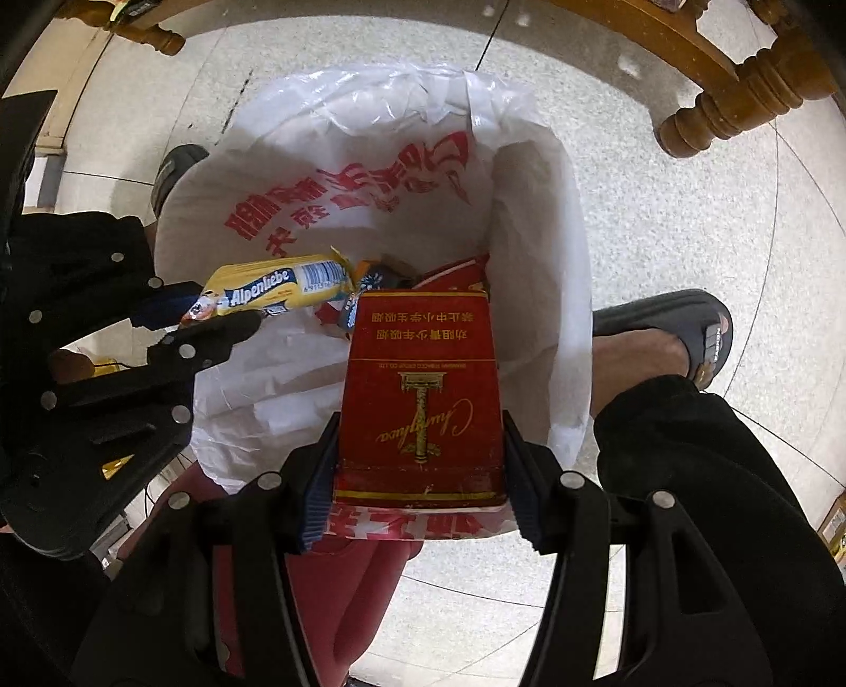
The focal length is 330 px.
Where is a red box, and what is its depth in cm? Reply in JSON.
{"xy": [421, 416], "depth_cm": 10.5}
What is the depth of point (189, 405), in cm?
9.1
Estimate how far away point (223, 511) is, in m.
0.06
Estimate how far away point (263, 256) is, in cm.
22.2
